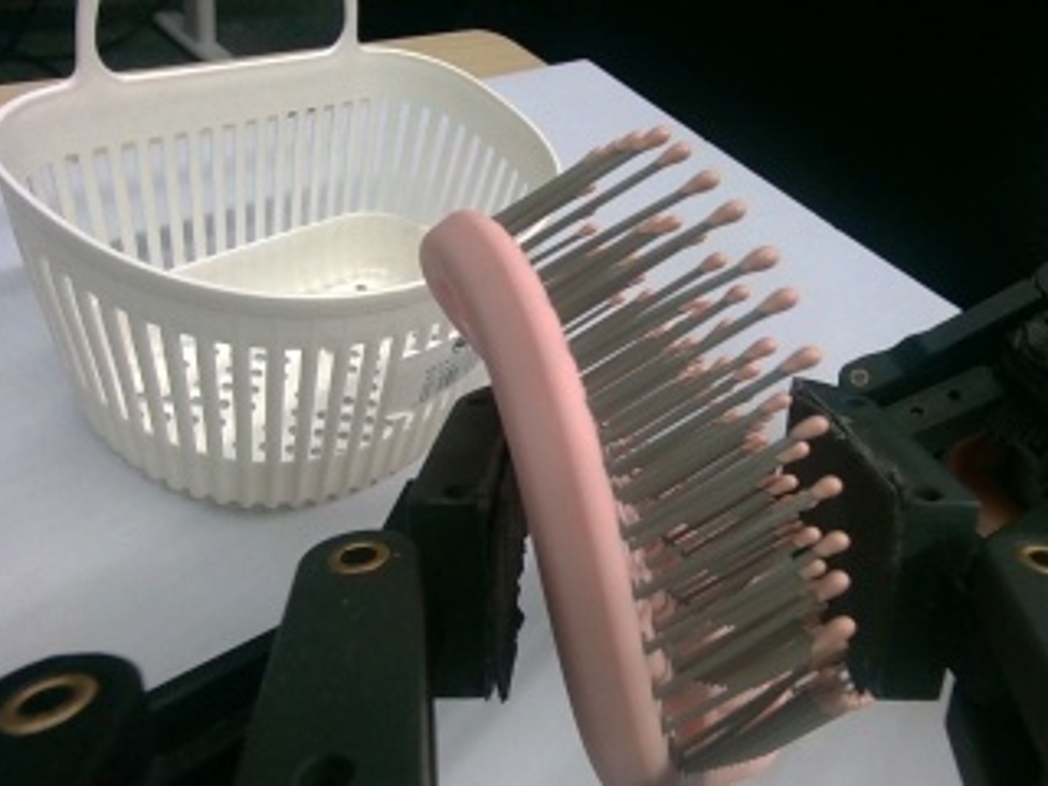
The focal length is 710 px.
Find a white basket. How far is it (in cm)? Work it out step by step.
Pixel: (227, 188)
Edges: (96, 431), (390, 50)
Span in pixels = sqrt((390 - 96)^2 + (431 - 50)^2) = 481 px
Real span ≈ 16.3 cm
Depth = focal length * real span / span in pixels = 710 * 16.3 / 481 = 24.1 cm
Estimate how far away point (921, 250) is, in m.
1.196
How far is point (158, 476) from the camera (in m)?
0.225
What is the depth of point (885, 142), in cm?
115.6
